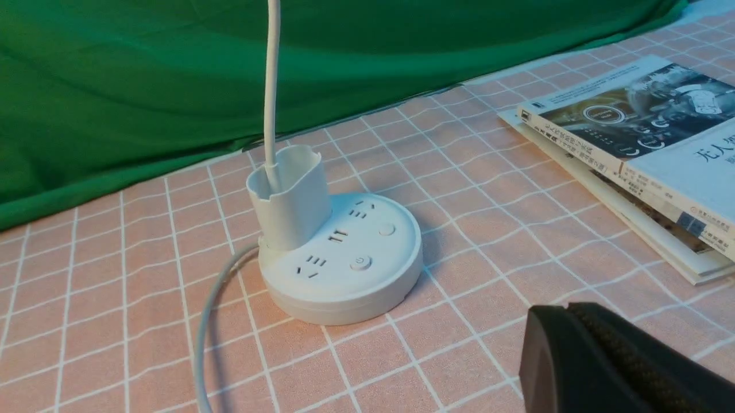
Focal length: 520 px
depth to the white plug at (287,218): 41 cm.
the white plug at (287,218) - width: 7 cm.
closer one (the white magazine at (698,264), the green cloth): The white magazine.
